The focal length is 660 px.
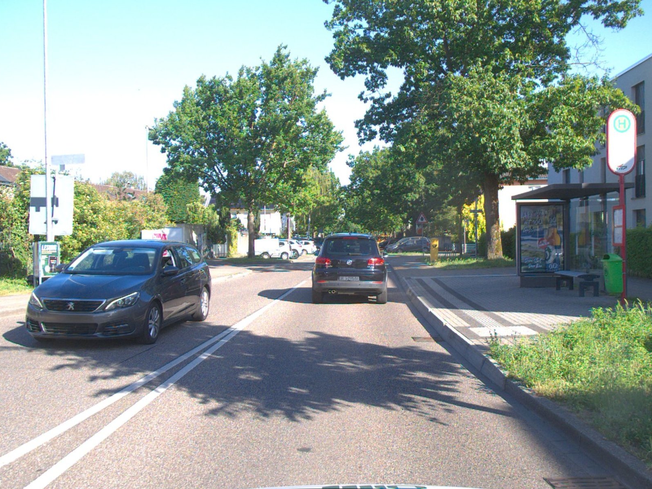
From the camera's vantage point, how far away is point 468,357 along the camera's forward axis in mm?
8946

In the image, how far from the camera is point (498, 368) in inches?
299

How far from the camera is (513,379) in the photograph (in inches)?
276

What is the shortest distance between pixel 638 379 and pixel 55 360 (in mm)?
6797

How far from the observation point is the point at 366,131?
113 feet

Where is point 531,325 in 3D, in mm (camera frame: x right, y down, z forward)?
(3242, 1227, 10339)

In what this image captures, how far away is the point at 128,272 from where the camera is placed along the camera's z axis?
1033cm

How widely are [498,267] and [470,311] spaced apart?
51.2 ft

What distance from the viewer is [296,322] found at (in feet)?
40.7

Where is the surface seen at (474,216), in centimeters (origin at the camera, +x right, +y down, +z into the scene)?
(1118, -202, 4915)

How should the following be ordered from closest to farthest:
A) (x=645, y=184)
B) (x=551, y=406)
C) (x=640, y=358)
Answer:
(x=551, y=406)
(x=640, y=358)
(x=645, y=184)

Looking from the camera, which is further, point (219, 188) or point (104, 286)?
point (219, 188)

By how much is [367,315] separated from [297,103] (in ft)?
97.6

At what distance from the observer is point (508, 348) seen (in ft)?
26.4

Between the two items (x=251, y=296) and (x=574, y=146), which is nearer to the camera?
(x=251, y=296)

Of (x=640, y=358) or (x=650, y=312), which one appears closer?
(x=640, y=358)

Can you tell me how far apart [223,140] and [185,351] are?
38086 mm

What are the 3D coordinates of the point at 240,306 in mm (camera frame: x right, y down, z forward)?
(-1945, 1354, 15081)

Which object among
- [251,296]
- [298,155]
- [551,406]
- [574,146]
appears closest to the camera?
[551,406]

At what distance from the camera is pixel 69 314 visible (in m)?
9.35

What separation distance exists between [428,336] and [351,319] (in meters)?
2.25

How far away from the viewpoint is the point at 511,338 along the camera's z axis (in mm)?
9150

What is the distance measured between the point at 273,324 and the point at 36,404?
5986mm
